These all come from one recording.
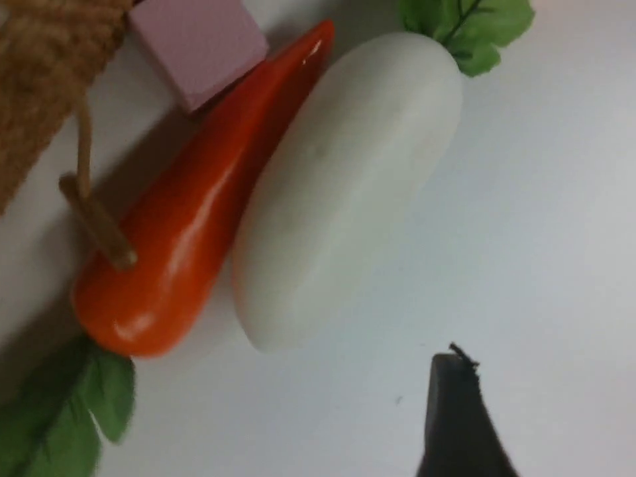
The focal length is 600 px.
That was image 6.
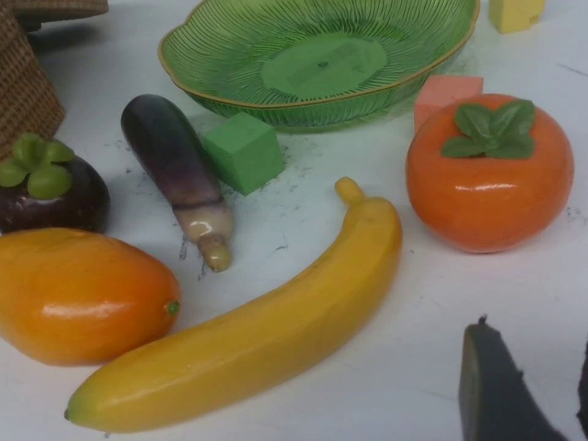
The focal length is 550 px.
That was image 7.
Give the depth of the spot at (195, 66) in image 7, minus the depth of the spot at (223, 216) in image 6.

25.4 cm

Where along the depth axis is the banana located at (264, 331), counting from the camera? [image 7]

23.1 cm

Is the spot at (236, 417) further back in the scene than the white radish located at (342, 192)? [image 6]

Yes

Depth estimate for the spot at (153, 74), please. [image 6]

23.3 cm

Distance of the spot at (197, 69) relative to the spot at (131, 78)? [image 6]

4.2 cm

